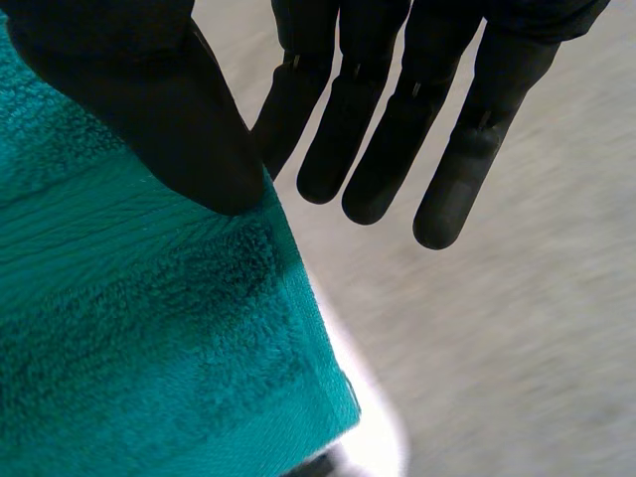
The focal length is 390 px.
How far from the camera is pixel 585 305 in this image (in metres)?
0.496

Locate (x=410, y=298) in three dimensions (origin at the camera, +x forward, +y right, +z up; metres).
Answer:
(0.566, 0.139, -0.092)

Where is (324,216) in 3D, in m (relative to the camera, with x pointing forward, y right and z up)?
(0.587, 0.015, 0.029)

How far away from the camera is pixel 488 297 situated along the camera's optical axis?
1.747 feet

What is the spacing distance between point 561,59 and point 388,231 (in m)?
0.295

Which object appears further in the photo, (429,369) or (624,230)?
(429,369)

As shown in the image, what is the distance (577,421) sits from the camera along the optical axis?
52.3cm

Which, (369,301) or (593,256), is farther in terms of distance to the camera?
(369,301)

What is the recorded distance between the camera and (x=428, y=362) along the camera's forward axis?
1.884 feet

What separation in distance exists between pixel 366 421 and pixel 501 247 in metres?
0.317

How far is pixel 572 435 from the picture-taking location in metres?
0.528

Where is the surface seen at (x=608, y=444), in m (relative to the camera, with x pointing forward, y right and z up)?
(0.516, 0.391, -0.279)

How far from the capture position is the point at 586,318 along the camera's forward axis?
0.498 m

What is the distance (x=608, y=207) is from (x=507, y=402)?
0.966ft

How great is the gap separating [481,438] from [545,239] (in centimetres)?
30.4

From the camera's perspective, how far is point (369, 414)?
596 mm

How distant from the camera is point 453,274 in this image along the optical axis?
21.33 inches

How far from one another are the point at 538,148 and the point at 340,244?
288 millimetres

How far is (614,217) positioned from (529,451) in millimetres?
343

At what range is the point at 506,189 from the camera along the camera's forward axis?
19.82 inches
